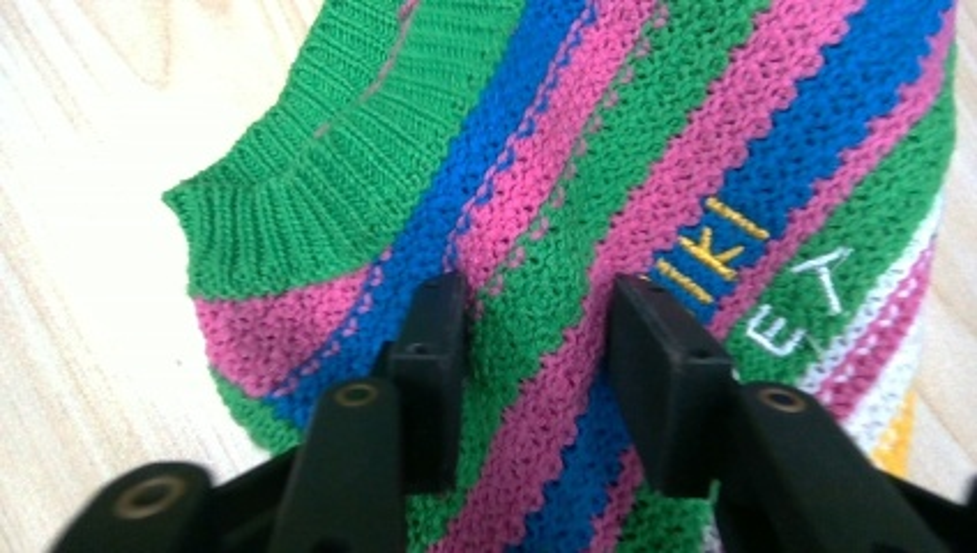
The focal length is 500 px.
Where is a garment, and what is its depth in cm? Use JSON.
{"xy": [644, 173], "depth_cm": 8.9}
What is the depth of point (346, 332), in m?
0.090
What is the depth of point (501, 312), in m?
0.089
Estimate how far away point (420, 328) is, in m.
0.074
